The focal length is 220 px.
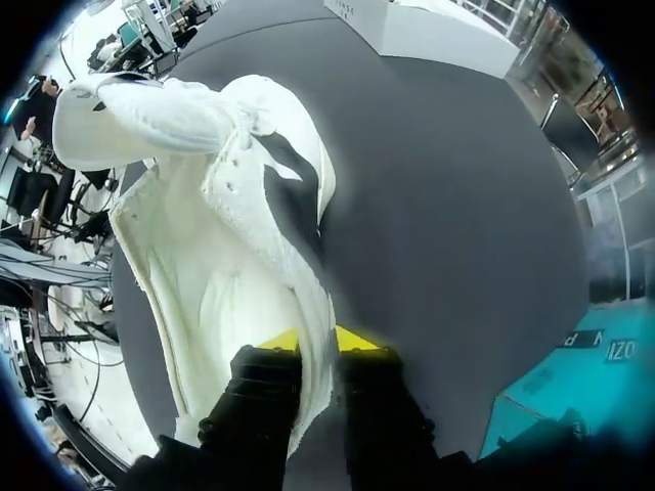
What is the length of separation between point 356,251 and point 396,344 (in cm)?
8.0

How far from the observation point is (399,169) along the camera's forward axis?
0.576 feet

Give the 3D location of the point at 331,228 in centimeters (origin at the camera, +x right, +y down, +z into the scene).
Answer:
(0.8, -1.5, 16.9)

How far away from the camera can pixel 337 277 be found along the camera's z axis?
0.529ft

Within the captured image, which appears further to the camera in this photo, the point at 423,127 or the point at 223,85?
the point at 223,85

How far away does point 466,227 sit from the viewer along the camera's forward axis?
0.531ft

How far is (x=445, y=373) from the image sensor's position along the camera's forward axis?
139 millimetres

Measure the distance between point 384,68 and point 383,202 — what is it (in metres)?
0.212

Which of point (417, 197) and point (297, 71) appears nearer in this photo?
point (417, 197)

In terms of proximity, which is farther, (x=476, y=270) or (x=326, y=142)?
(x=326, y=142)

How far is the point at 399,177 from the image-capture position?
17.4 centimetres

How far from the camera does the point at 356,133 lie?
18.5cm

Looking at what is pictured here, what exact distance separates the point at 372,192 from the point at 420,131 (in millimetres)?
97

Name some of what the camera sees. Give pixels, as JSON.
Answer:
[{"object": "shoe", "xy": [220, 247]}]

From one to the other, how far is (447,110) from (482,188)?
0.108 metres

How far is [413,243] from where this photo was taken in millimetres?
163

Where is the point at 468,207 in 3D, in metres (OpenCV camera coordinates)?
(0.138, -0.038, 0.165)

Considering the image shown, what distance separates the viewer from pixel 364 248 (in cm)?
16.4
